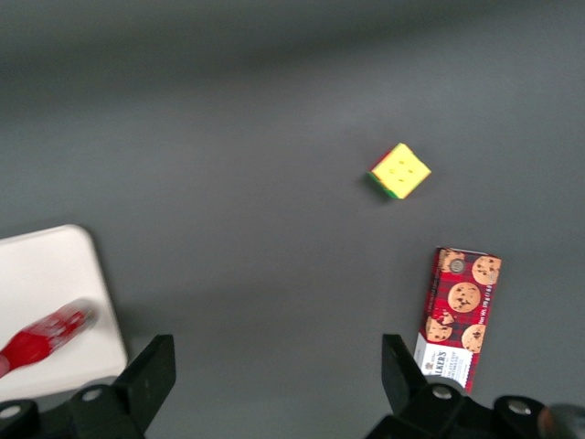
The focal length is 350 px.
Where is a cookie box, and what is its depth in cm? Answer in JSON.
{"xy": [463, 281], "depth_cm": 52.4}
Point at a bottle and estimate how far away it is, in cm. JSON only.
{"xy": [49, 333], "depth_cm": 47.5}
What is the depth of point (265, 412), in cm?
59.9
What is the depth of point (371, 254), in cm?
56.1
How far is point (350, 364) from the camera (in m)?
0.585
